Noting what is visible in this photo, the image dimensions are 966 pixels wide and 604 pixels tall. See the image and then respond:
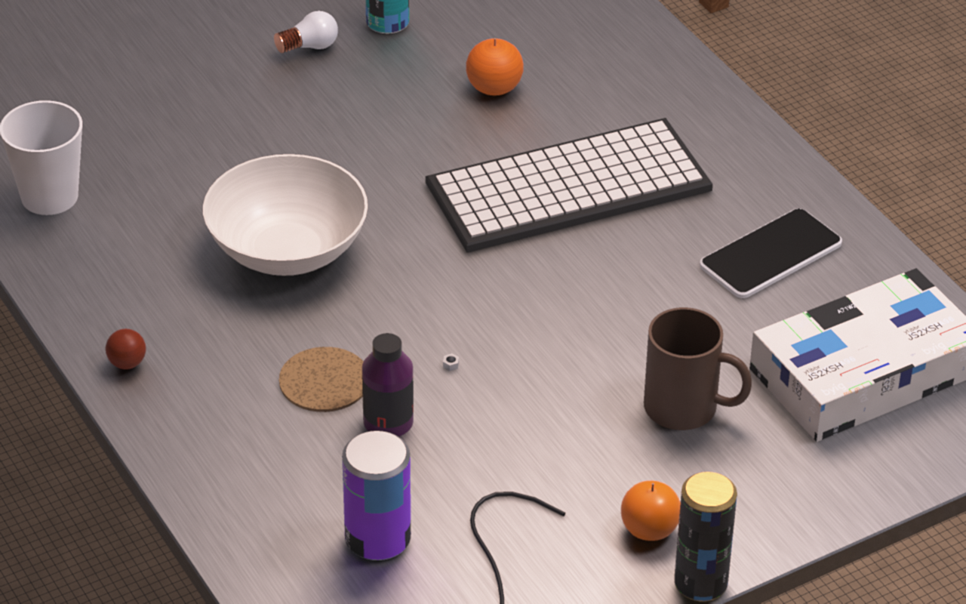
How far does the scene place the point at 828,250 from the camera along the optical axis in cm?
312.0

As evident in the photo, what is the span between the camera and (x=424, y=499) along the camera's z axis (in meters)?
2.84

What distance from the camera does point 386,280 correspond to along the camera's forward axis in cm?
308.5

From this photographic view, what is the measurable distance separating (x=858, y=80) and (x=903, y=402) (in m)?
1.98

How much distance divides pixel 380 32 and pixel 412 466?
736mm

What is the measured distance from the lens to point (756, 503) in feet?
9.31

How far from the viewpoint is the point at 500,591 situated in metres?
2.74

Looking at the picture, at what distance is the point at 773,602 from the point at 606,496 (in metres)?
1.17

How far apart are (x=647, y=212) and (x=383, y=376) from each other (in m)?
0.47

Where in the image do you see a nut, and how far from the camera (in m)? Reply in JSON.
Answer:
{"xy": [451, 365], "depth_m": 2.974}

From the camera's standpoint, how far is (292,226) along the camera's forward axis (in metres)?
3.15

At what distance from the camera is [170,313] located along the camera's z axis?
3042 mm

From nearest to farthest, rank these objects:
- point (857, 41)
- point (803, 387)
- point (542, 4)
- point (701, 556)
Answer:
point (701, 556) → point (803, 387) → point (542, 4) → point (857, 41)

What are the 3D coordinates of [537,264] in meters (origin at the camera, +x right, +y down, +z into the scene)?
(0.061, -0.041, 3.108)

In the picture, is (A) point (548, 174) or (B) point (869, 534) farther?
(A) point (548, 174)

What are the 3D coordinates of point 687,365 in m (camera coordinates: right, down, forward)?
(0.208, 0.065, 2.855)

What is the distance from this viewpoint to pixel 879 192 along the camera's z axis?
15.172 ft

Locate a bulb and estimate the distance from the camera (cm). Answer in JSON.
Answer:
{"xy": [309, 33], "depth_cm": 336.4}

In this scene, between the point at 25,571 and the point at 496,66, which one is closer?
the point at 496,66
